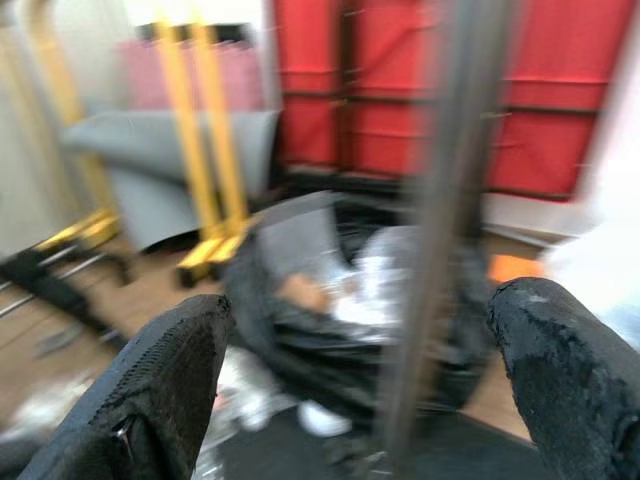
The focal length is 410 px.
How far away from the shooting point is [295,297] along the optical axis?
839 mm

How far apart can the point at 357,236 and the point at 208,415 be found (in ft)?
2.632

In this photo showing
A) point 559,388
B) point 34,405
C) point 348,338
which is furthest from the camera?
point 34,405

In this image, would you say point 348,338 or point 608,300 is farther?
point 608,300

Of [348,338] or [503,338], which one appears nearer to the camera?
[503,338]

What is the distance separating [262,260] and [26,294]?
1.598 feet

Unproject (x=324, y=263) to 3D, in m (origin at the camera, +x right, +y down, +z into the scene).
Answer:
(0.012, 0.065, 0.886)

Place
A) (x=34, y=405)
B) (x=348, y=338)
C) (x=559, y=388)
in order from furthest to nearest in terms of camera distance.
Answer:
(x=34, y=405) > (x=348, y=338) > (x=559, y=388)

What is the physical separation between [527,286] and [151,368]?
7.5cm

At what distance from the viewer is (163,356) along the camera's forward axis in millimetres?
71

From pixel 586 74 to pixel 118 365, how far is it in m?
1.074

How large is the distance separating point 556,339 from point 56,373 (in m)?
1.077

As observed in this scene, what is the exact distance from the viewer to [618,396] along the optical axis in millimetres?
61

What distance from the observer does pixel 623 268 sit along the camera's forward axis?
0.839m

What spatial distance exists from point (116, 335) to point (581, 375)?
100.9 cm

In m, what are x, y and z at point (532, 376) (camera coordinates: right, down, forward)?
(0.043, 0.029, 0.081)

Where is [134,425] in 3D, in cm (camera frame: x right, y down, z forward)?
(-2.8, 2.9, 6.1)

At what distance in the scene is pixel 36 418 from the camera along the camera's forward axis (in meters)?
0.798

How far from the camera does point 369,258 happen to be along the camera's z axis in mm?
772

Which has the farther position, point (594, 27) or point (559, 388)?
point (594, 27)

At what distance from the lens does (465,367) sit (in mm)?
622

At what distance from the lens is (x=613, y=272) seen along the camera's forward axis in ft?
2.803

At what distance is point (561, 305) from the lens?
77mm
